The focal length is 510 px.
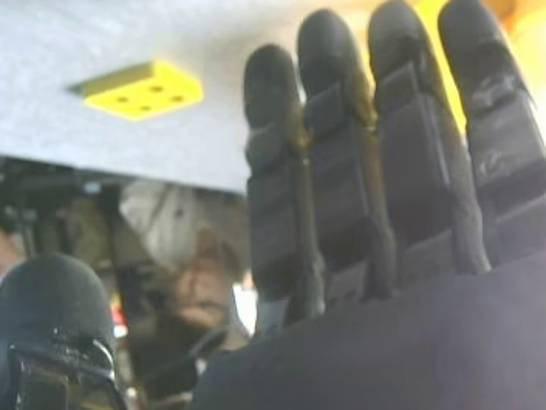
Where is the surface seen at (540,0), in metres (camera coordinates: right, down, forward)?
(0.104, -0.080, 0.191)

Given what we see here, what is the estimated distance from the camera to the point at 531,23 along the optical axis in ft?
0.63

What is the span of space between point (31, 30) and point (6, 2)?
17 mm

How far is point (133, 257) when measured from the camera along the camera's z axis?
1182 millimetres

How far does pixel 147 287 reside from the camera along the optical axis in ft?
3.88

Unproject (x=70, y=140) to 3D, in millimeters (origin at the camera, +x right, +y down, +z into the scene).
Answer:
(-110, -35, 299)

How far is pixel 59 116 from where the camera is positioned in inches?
10.36

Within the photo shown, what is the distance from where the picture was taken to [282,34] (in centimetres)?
21.9

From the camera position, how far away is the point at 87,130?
0.950 ft

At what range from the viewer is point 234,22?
0.20 m

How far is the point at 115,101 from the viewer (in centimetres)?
24.1

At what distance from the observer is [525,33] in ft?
0.65

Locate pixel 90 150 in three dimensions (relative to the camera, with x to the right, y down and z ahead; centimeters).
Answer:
(-10.7, -3.2, 32.2)
